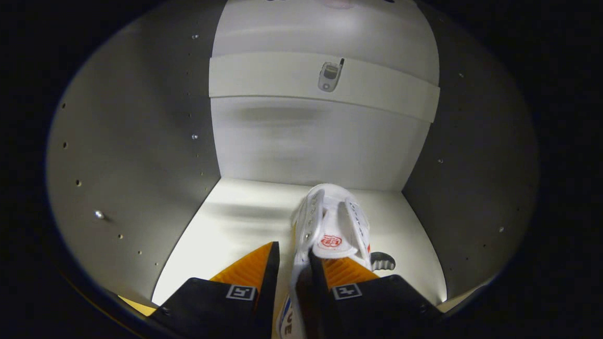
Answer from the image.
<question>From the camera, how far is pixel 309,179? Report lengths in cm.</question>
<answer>Estimated at 28.3 centimetres.</answer>
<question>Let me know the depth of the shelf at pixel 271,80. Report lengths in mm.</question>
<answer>Approximately 188 millimetres.</answer>
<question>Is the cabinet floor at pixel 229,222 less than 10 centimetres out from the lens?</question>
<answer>no</answer>
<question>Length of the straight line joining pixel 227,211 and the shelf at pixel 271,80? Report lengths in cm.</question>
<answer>Estimated: 21.2 centimetres.</answer>
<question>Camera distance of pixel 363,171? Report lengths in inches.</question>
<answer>Approximately 10.6 inches.</answer>
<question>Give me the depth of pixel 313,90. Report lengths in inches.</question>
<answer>7.7 inches from the camera.</answer>
